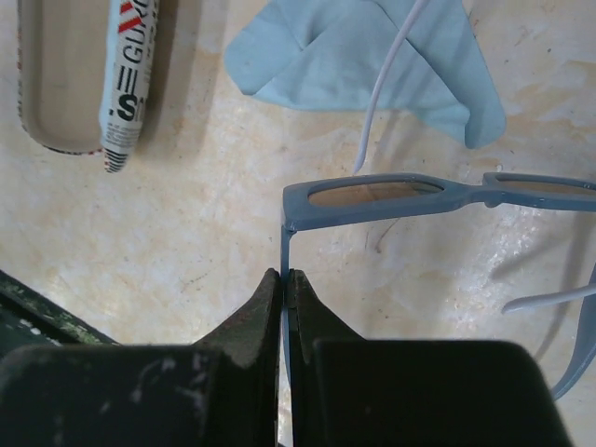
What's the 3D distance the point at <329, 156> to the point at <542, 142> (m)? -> I'd say 0.112 metres.
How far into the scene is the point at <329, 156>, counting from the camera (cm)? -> Estimated at 22.4 centimetres.
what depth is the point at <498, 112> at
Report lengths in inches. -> Somewhere near 7.3 inches.
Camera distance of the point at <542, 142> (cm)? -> The depth is 18.2 centimetres.
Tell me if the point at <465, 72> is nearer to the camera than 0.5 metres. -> Yes
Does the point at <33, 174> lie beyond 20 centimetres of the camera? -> Yes
